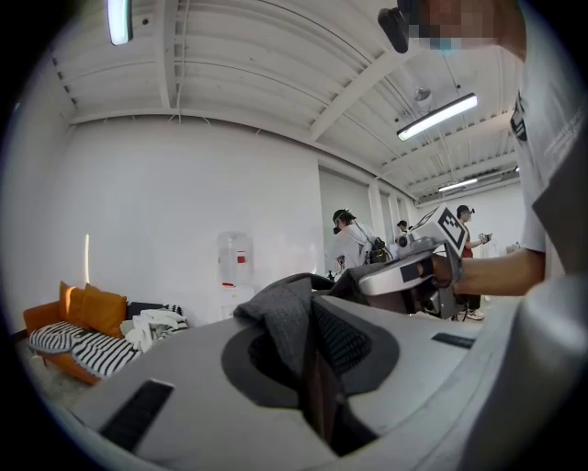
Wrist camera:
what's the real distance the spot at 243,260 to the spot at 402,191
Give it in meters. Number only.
4.43
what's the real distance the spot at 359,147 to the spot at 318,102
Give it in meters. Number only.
1.15
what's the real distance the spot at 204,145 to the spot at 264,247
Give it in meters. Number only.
1.33
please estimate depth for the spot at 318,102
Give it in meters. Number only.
1.29
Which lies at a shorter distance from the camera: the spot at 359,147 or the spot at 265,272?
spot at 265,272
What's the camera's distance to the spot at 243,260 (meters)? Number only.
1.06
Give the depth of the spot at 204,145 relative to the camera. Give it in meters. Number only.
1.22
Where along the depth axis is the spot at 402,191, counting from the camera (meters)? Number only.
3.46
